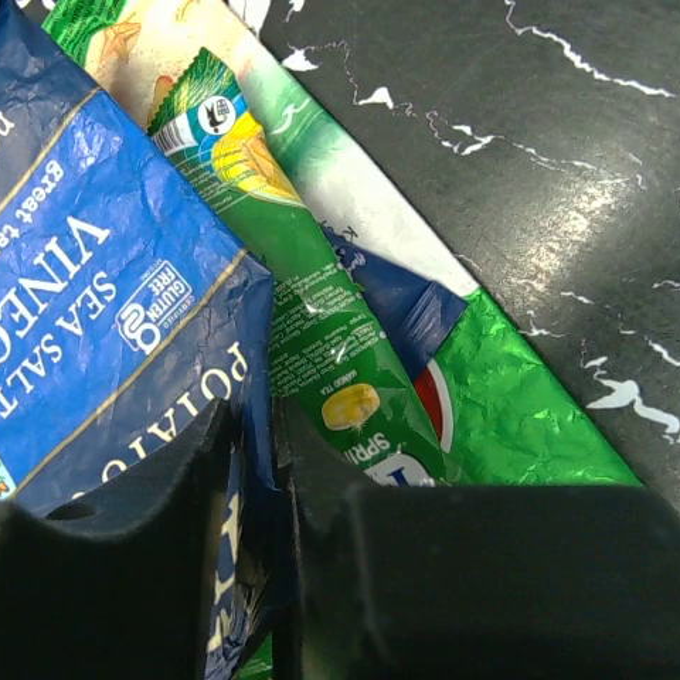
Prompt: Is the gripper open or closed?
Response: Closed or nearly closed

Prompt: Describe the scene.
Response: Several crinkled snack and drink packets, mostly blue and green, are piled on a black surface with white marble-like veins. A blue potato snack packet lies at the left, partly behind the dark gripper at the bottom. A narrow green packet with mango pictures lies beside it, over a larger green and white one.

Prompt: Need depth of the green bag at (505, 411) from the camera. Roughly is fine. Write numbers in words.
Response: Sixteen centimetres.

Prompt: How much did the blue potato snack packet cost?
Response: I can't tell its price from the photo.

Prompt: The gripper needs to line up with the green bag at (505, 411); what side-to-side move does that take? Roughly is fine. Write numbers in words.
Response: Right: seven centimetres.

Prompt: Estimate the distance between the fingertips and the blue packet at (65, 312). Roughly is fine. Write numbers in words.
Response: Seven centimetres.

